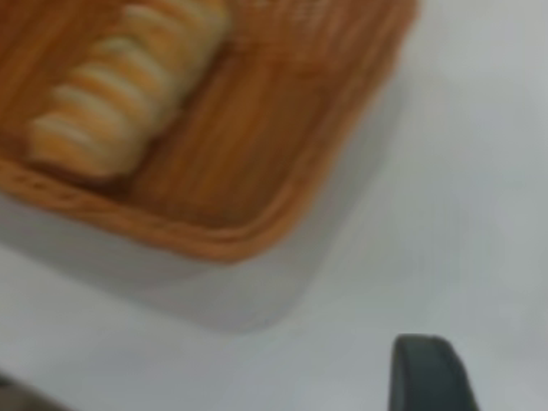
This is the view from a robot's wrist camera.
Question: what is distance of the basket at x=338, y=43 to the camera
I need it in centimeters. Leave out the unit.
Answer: 50.2

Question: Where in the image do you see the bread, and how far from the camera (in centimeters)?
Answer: x=130, y=79, 46.6 cm

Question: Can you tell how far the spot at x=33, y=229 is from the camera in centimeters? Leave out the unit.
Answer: 49.4

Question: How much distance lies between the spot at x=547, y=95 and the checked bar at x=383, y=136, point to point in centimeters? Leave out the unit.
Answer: not in view

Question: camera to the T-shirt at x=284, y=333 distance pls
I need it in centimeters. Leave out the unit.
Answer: not in the image

